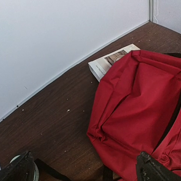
(1) In this image, is the book at (109,61) over 8 in away from the camera? Return JSON.
Solution: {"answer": true}
(2) Is the spot at pixel (172,163) nearer the camera than the spot at pixel (131,14), or is it the reverse? Return JSON.
Solution: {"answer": "spot at pixel (172,163)"}
(3) Give me the range from the camera to the spot at pixel (96,176). Answer in inches. Return JSON.
Solution: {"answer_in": 11.3}
(4) Calculate the distance from the book at (109,61) to the spot at pixel (116,170). Answer in inches. Return JSON.
Solution: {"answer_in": 14.6}
(5) Estimate how far from the lens the spot at pixel (116,170) is. Answer in inches. Return JSON.
Solution: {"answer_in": 10.3}
